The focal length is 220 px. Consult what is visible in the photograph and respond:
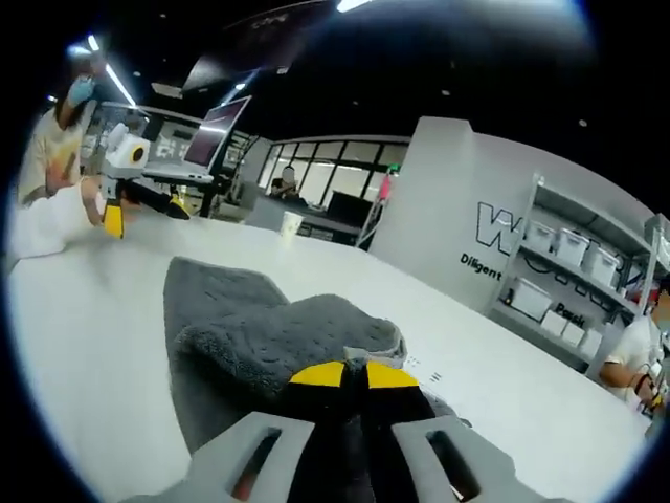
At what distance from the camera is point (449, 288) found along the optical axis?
2.360 metres

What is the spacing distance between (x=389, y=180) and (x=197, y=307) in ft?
9.054

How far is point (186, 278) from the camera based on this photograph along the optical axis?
241 mm

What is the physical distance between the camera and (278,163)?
565.0cm

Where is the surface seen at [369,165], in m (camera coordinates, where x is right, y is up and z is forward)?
(0.403, 1.812, 3.874)

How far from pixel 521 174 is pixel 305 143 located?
16.656 ft

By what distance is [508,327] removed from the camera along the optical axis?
5.863 feet

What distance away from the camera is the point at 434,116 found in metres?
2.354

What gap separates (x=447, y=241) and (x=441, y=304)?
196.9cm

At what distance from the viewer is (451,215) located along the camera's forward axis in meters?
2.355

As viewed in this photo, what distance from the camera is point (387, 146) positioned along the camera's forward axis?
3.621 m

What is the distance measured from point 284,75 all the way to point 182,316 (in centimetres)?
413.9

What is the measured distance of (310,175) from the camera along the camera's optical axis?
5021mm

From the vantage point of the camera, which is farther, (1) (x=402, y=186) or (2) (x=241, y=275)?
(1) (x=402, y=186)

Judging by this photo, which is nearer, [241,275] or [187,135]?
[241,275]

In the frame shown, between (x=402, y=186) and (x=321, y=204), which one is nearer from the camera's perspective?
(x=402, y=186)

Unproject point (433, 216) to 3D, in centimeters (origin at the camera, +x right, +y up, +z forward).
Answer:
(103.0, 53.9, 246.9)

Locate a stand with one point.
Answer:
[206,193]
